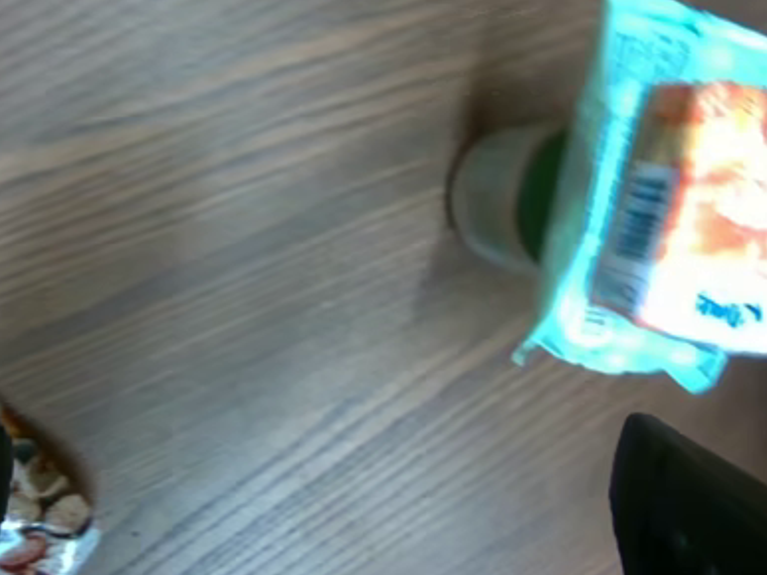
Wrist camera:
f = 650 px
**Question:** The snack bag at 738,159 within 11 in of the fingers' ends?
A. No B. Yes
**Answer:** B

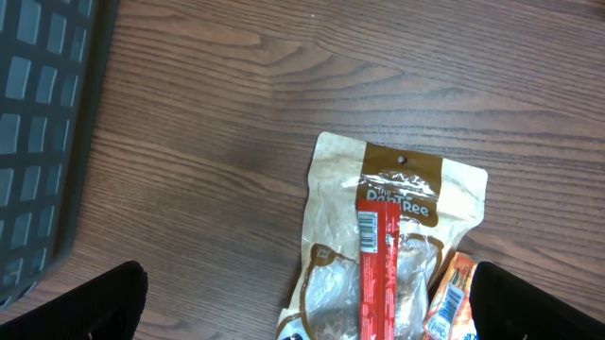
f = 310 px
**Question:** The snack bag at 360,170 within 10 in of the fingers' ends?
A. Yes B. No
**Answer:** A

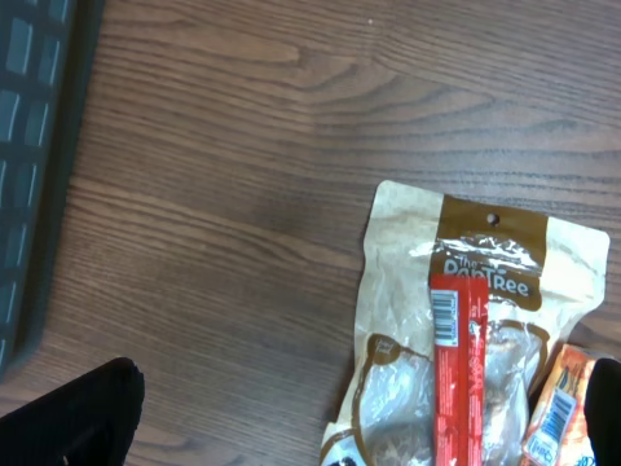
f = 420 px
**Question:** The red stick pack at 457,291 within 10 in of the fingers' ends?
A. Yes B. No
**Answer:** A

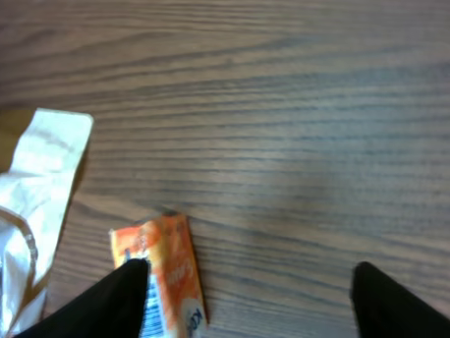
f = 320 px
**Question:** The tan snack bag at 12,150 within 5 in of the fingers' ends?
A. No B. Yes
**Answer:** A

